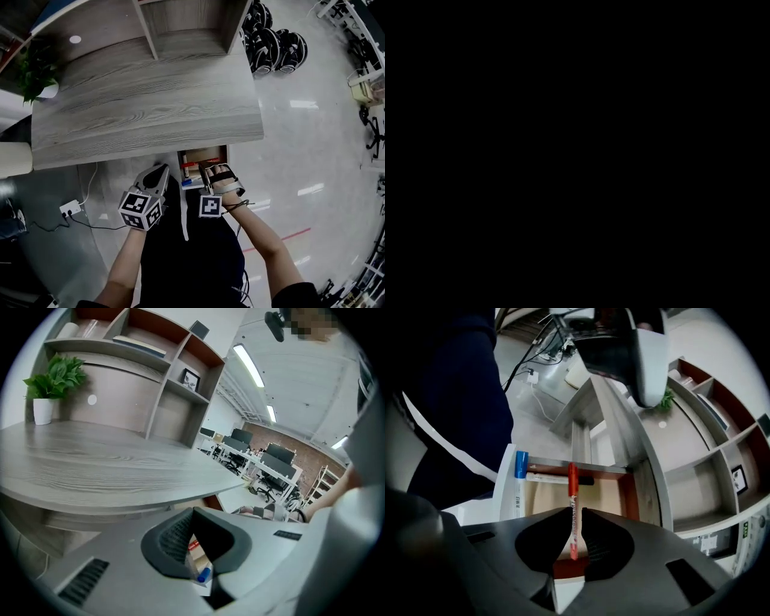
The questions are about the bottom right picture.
From this vantage point, how far off is the black-capped marker at pixel column 560, row 479 (centimetres)?

17.2

The blue-capped white marker at pixel column 518, row 487 and the spot at pixel column 637, row 392: which of them is farther from the lens?

blue-capped white marker at pixel column 518, row 487

Find the distance between the spot at pixel column 598, row 498 and the camera. Report lengths in centimetres.

19.6

What is the distance between the camera and the spot at pixel column 641, row 460 (centimetres)?

14.6

So which is further, the spot at pixel column 536, row 508 or the spot at pixel column 516, row 510?

spot at pixel column 536, row 508

The spot at pixel column 530, row 495: more than 7.7 cm from the lens or not? Yes or no?

yes

